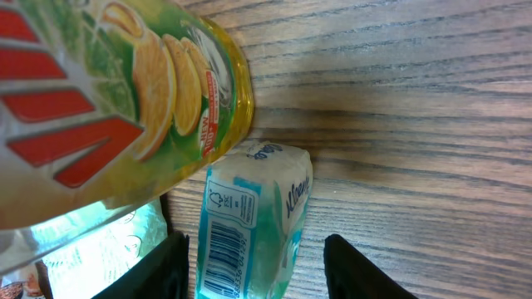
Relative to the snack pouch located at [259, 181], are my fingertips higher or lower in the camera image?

lower

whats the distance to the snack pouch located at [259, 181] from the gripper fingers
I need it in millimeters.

31

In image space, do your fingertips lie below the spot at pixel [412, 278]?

no

